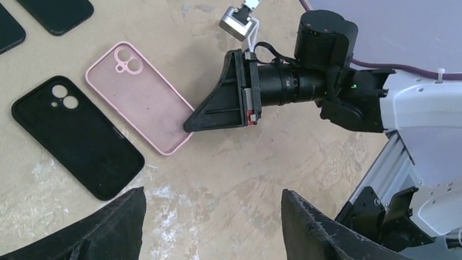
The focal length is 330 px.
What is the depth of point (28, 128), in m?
0.36
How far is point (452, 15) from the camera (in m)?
0.61
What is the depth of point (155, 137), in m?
0.45
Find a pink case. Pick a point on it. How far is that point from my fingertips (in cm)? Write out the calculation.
Where the fingertips would meet: pixel (212, 196), depth ≈ 14.8 cm
Pink case: pixel (137, 100), depth ≈ 45.0 cm
Forward = object depth - fingertip depth = 45.0 - 14.8 = 30.2 cm
Right of the fingertips ≈ -11.9 cm
Down from the fingertips ≈ -8.0 cm
Total distance = sqrt(forward^2 + right^2 + down^2) = sqrt(30.2^2 + (-11.9)^2 + (-8.0)^2) = 33.4 cm
